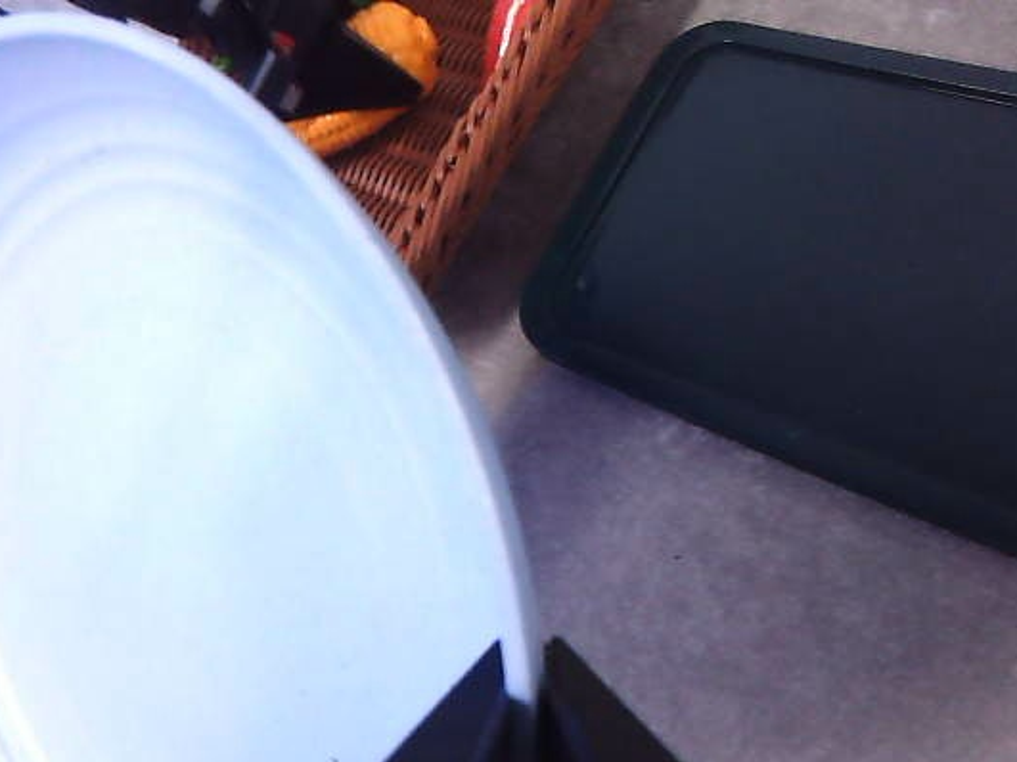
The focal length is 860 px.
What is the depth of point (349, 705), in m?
0.15
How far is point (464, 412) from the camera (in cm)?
9.9
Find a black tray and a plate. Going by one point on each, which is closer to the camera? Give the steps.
Black tray: at (843, 253), depth ~ 31.8 cm
Plate: at (209, 531), depth ~ 16.8 cm
Comparison: 16.8 < 31.8
Closer to the camera: plate
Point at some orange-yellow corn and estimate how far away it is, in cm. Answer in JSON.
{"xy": [401, 33], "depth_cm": 39.4}
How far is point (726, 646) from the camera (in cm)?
29.1
